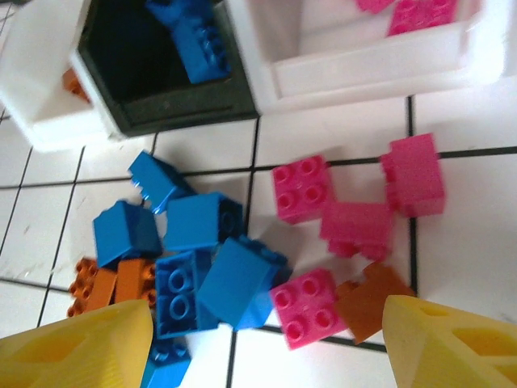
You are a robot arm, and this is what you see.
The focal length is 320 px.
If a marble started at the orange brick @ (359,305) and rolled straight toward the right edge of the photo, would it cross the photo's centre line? No.
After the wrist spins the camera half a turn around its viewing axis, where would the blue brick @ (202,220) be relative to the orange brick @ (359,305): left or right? Right.
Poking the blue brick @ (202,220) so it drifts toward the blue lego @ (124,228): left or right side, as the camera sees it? Right.
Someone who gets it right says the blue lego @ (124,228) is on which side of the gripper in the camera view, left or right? Left.
